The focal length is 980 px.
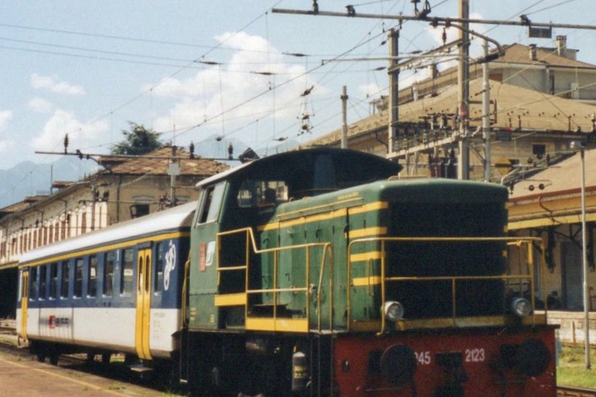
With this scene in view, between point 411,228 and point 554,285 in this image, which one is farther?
point 554,285

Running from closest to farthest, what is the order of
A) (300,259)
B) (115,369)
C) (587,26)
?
(300,259), (587,26), (115,369)

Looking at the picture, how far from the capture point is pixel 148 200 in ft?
204

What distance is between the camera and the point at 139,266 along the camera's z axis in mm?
16898

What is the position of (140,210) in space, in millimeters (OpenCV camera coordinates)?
(-9907, 763, 61749)

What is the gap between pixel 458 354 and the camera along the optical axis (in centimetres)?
1053

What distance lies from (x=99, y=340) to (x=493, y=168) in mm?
33612

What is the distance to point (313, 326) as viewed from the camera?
11058mm

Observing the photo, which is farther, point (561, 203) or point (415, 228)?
point (561, 203)

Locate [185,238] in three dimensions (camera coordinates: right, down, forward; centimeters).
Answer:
(-172, 61, 1504)

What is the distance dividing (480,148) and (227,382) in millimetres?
38526

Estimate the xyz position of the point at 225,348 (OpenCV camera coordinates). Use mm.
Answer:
(-1019, 2107, 13740)

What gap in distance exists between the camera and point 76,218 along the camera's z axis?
219 feet

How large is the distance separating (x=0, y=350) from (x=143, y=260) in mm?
15404

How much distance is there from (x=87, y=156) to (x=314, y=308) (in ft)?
71.0

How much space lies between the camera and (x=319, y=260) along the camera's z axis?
1212cm

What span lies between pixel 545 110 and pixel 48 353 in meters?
35.5

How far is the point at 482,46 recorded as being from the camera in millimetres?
22819

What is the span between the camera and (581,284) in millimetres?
33454

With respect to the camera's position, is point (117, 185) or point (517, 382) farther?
point (117, 185)

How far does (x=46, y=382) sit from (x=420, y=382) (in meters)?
8.69

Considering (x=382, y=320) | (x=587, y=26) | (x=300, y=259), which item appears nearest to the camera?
(x=382, y=320)

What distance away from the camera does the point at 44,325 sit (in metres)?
23.4
